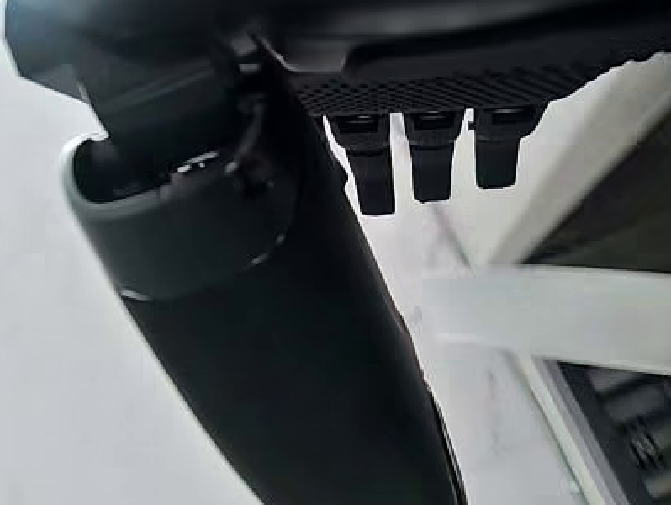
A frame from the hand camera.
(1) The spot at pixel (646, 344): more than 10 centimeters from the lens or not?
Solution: yep
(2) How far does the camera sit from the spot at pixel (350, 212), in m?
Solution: The camera is 0.071 meters from the spot at pixel (350, 212).
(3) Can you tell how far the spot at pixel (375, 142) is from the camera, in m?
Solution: 0.143 meters, roughly.
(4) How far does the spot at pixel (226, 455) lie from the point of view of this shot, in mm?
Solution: Looks like 74 millimeters.
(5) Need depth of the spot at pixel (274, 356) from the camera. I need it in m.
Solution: It's about 0.067 meters away.
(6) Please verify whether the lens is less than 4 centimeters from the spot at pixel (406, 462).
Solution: nope
